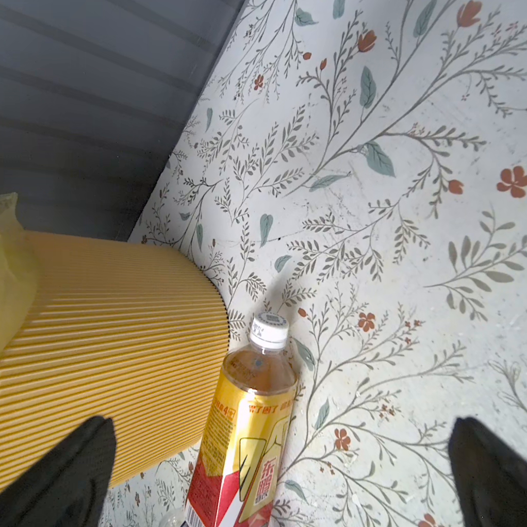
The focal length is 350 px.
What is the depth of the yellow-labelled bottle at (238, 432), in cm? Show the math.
Real size ≈ 6.5 cm
Edges: (206, 426), (285, 443)
Apparent size = √((285 - 206)² + (443 - 426)²) = 81 px
Depth = focal length · real size / apparent size = 350 · 6.5 / 81 = 28.1 cm
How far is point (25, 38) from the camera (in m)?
0.347
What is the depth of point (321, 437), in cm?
28.3
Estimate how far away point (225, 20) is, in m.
0.425
